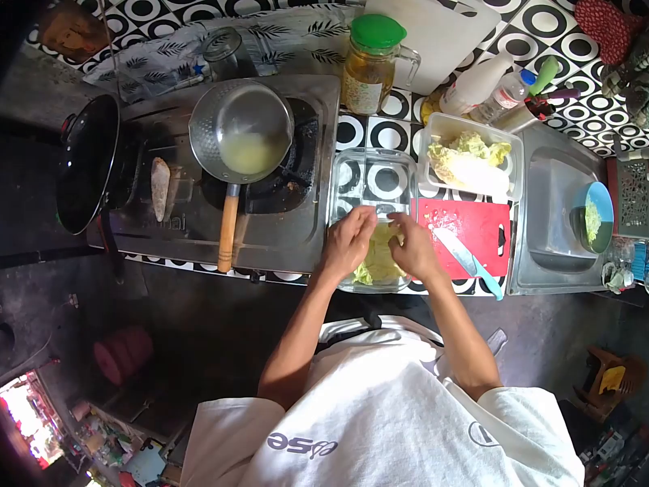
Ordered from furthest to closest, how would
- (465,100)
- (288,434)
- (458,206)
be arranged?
(458,206) → (465,100) → (288,434)

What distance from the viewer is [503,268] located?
509mm

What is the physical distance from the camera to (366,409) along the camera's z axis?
0.828ft

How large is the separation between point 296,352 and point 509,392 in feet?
1.08

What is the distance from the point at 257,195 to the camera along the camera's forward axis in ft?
1.43

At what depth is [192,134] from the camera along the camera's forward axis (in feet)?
1.08

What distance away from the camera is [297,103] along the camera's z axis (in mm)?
399

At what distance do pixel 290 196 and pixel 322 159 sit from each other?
83mm

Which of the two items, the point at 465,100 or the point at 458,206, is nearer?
the point at 465,100

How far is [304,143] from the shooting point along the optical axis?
0.41 m

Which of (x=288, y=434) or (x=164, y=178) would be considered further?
(x=164, y=178)

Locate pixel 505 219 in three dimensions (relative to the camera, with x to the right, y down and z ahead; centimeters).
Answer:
(44.6, -6.0, 50.1)

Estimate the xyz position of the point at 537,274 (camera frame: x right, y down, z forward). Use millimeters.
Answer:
(589, 87, 507)

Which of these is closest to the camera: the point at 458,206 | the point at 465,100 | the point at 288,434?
the point at 288,434

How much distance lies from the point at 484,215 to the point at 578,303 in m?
1.95

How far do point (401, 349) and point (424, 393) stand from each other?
97 mm

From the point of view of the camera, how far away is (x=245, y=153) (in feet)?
1.34

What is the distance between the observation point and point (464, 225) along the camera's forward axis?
1.665 ft

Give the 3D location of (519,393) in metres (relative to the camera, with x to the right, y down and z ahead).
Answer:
(0.276, 0.223, 0.230)

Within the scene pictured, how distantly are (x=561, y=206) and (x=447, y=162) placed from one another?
0.44 m

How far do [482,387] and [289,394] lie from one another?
0.31m

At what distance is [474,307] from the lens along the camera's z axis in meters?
1.32
